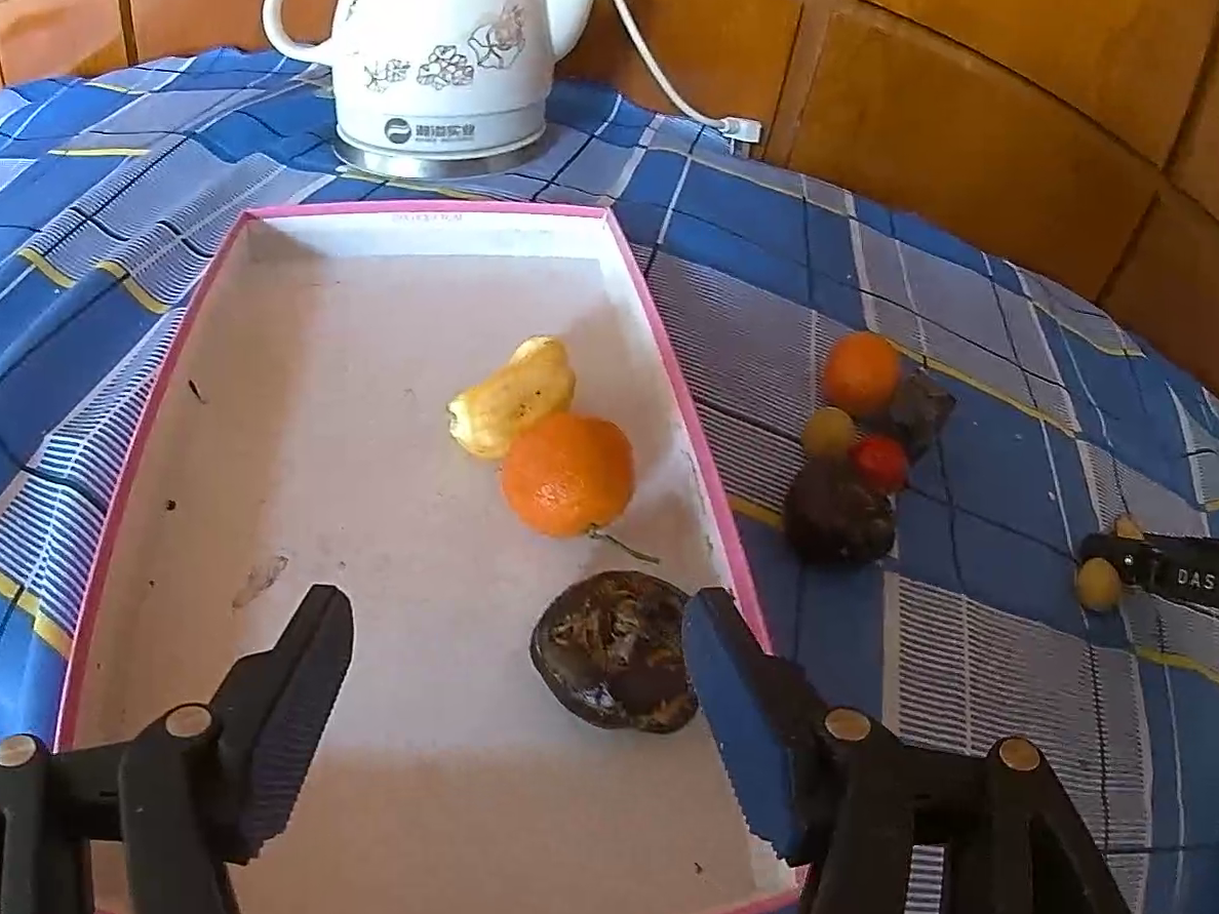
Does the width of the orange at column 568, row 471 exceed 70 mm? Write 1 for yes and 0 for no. 0
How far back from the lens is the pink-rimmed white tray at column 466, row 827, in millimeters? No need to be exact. 139 mm
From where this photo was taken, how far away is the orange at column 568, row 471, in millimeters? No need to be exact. 179 mm
